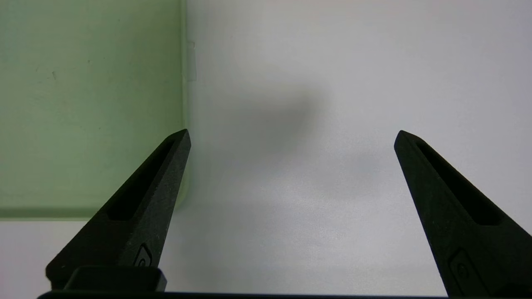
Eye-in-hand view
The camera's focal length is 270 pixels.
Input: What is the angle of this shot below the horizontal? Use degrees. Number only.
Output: 87
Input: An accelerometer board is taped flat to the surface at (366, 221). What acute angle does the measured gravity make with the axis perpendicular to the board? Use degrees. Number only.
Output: 0
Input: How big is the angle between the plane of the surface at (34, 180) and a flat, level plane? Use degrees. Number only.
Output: 1
